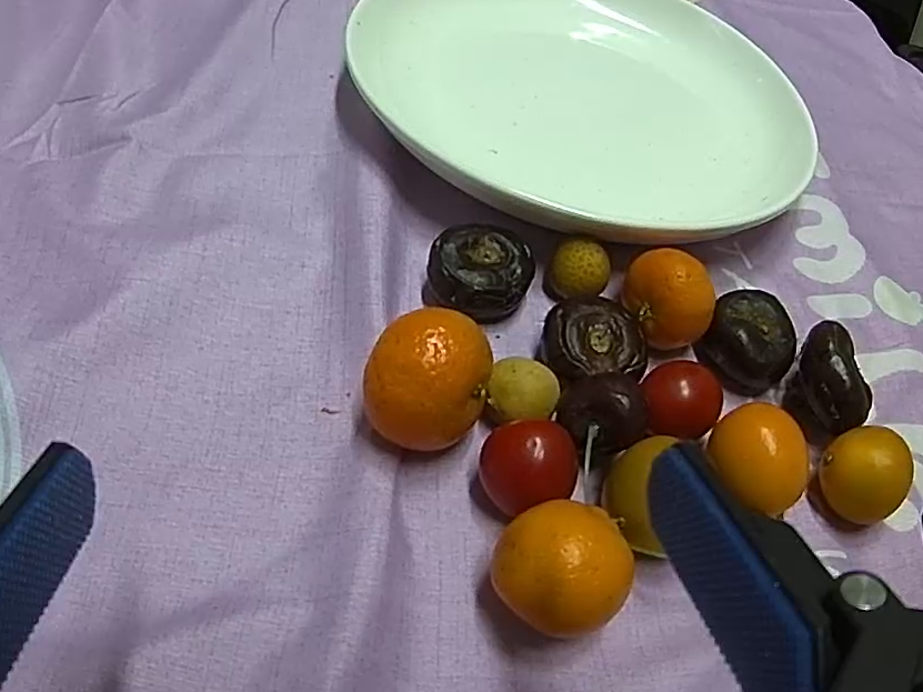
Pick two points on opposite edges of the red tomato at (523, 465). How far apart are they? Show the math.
Real size ≈ 3.0 cm
Opposite edges: (481, 481), (574, 446)
Size in pixels = √((574 − 481)² + (481 − 446)²) = 99 px
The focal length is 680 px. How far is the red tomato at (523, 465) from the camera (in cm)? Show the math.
Depth = focal length × real size / size in pixels = 680 × 3.0 / 99 = 20.6 cm
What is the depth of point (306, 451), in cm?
21.5
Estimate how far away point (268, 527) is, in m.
0.20
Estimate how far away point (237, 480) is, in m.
0.21
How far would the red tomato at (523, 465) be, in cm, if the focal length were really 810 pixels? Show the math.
Depth = focal length × real size / size in pixels = 810 × 3.0 / 99 = 24.5 cm
